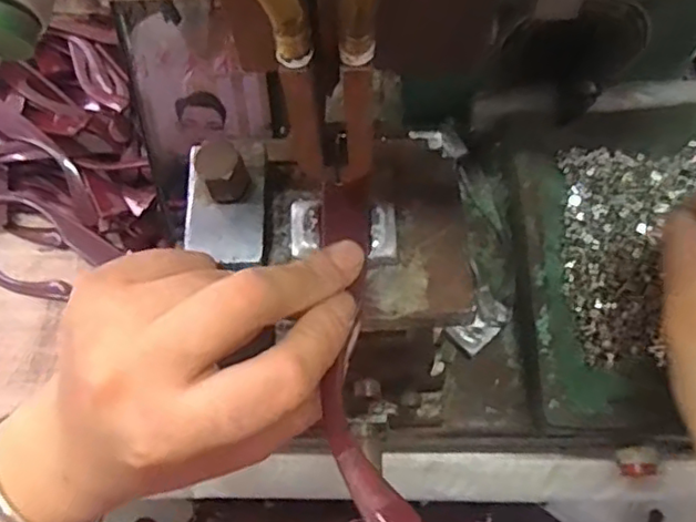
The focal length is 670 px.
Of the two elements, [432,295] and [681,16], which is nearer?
[432,295]

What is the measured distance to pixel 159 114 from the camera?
374mm

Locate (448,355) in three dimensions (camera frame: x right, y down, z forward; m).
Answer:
(0.059, 0.055, 0.405)

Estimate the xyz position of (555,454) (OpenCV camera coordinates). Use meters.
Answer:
(0.127, 0.118, 0.424)

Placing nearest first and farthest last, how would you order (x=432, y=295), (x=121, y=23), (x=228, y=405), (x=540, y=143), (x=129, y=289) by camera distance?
(x=228, y=405), (x=129, y=289), (x=432, y=295), (x=121, y=23), (x=540, y=143)

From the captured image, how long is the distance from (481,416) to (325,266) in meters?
0.192

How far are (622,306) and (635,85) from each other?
0.149 metres

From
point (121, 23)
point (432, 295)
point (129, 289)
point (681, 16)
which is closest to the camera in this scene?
point (129, 289)

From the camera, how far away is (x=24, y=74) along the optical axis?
1.740 feet

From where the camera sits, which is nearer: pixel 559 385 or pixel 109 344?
pixel 109 344

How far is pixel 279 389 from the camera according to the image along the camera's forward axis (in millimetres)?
201

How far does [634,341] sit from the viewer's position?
0.385m

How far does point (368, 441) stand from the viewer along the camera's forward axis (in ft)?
1.138

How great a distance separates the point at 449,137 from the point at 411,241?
0.642 ft

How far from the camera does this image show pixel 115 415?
20.4 cm

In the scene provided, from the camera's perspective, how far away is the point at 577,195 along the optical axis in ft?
1.369

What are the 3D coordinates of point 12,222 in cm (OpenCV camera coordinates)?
(-25.7, -3.0, 50.7)

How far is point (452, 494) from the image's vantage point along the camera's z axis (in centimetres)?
43.9

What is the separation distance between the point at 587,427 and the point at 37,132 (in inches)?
17.10

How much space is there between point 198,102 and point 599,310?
254 millimetres

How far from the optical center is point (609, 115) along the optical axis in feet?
1.435

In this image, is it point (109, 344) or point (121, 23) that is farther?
point (121, 23)

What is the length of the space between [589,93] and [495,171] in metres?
0.083
